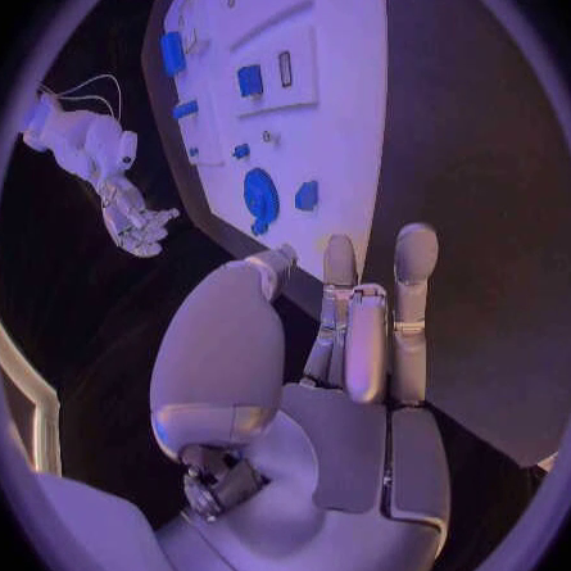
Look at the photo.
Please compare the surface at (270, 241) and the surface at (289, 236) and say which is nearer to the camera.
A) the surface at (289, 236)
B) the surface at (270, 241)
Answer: A) the surface at (289, 236)
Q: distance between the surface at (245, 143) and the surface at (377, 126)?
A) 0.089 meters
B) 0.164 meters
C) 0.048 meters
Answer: B) 0.164 meters
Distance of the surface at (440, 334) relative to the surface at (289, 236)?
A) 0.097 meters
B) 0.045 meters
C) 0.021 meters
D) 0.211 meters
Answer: D) 0.211 meters
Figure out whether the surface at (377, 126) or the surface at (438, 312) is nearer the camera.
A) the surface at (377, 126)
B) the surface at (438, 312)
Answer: A) the surface at (377, 126)
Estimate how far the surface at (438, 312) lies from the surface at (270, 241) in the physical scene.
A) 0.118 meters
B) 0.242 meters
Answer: B) 0.242 meters
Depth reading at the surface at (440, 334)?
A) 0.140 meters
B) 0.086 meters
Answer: A) 0.140 meters
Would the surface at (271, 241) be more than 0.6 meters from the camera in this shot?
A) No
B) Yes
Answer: A) No
